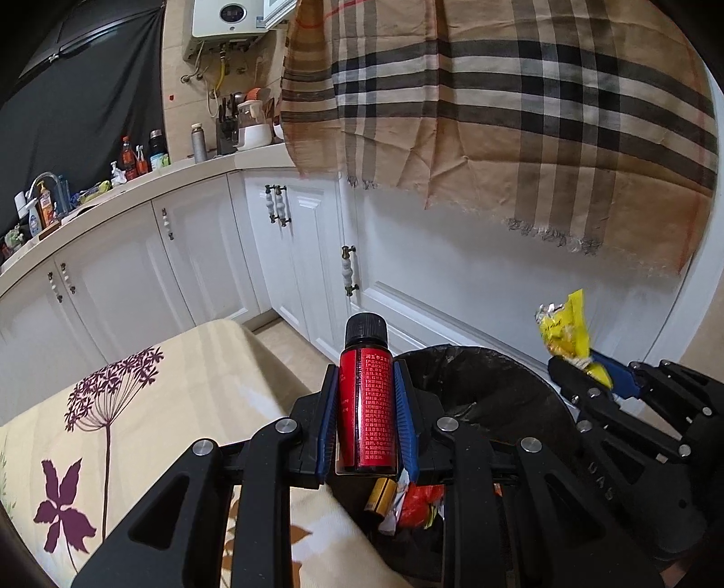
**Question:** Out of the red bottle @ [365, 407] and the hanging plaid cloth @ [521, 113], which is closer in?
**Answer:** the red bottle

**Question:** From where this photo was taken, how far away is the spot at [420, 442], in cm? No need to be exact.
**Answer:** ~7 centimeters

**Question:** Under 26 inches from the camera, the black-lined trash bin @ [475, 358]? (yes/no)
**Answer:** yes

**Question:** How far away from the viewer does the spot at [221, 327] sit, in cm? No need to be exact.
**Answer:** ~27 centimeters

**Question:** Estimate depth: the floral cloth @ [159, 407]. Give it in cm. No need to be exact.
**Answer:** ~18 centimeters

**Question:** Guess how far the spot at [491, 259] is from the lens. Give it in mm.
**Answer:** ~347 millimeters

